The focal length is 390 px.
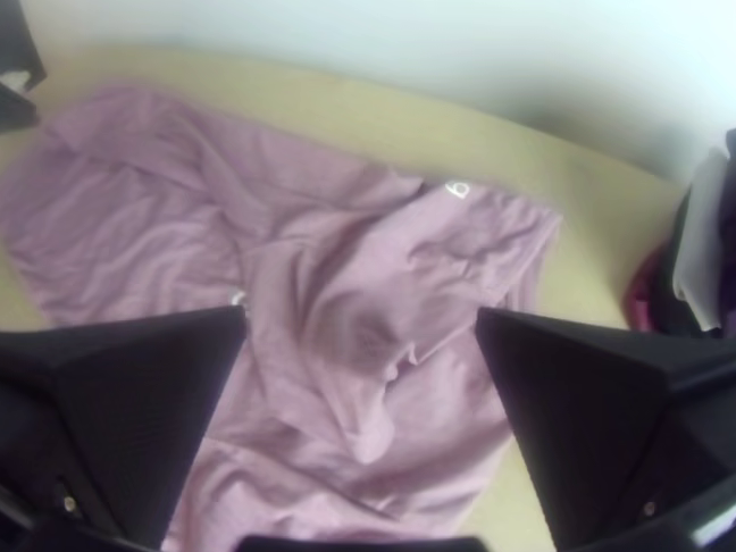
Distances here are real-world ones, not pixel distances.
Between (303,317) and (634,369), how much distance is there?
20.3 centimetres

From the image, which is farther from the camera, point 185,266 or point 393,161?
point 393,161

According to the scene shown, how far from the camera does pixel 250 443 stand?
0.21 m

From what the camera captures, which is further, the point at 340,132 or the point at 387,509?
the point at 340,132

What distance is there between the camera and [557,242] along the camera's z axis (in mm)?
297

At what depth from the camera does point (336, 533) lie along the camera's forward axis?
0.19 metres

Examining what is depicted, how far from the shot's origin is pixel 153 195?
0.31 meters

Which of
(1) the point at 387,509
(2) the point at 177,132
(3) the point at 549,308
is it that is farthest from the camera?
(2) the point at 177,132

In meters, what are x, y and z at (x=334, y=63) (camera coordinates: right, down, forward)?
(-0.053, -0.331, 0.545)

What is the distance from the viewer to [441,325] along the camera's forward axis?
0.26 meters

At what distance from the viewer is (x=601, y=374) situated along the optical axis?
0.06 metres

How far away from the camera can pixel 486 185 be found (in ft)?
0.99

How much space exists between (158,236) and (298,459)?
8.14 inches

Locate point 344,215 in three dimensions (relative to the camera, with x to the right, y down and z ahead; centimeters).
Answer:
(-1.8, -4.6, 29.3)

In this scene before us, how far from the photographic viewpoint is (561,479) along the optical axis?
0.07 metres

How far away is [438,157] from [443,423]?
0.24 meters

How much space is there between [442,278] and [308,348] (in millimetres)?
111

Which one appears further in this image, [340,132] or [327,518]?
[340,132]

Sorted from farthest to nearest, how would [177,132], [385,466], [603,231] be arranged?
1. [177,132]
2. [603,231]
3. [385,466]

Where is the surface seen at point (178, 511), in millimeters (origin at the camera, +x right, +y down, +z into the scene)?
(-110, 146, 183)

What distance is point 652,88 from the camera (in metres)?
0.36

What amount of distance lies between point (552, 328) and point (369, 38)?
1.777 feet

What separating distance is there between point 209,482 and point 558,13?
1.846 ft
